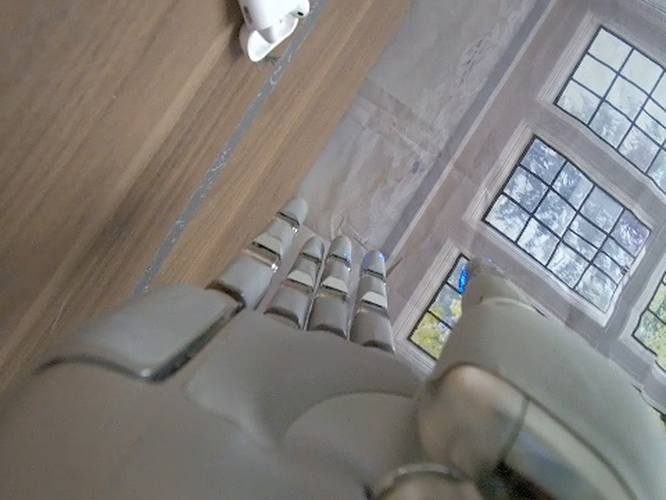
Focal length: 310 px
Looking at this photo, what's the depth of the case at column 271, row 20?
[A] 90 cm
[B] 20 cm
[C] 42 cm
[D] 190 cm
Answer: B
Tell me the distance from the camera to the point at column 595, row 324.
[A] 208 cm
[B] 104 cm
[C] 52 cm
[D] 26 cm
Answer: C
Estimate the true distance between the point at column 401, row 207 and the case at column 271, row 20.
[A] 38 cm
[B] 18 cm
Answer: A
